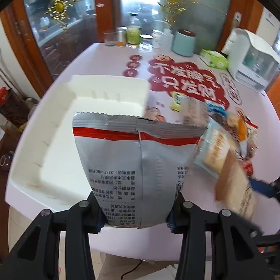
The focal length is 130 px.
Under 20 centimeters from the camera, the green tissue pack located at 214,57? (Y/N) N.
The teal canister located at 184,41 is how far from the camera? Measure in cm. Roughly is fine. 48 centimeters.
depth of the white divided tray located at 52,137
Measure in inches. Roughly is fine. 12 inches.
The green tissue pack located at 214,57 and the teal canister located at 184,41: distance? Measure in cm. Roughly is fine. 16 centimeters.
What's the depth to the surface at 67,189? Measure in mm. 252 millimeters.
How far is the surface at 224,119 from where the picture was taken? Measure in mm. 347 millimeters.
